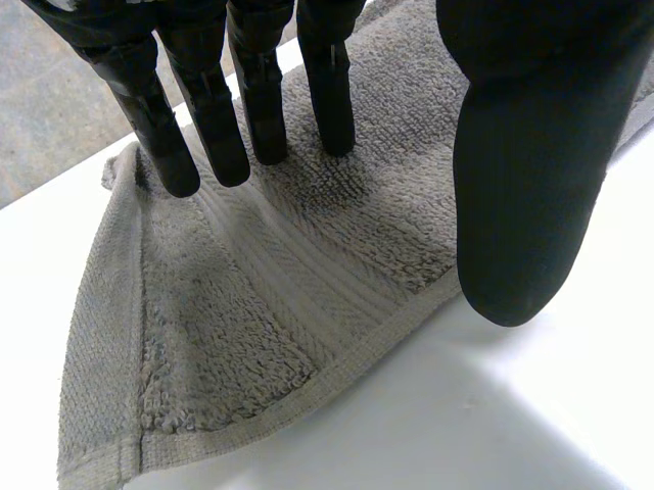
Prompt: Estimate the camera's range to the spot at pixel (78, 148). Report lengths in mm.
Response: 599 mm.

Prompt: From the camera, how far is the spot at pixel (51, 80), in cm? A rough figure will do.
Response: 55 cm.

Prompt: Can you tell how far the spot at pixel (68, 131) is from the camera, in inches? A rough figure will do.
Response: 23 in.

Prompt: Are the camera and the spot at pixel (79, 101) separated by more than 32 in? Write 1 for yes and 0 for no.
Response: 0

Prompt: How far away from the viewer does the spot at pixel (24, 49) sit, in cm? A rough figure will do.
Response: 53 cm.

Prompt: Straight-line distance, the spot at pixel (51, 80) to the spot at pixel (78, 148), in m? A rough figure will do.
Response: 0.10 m.

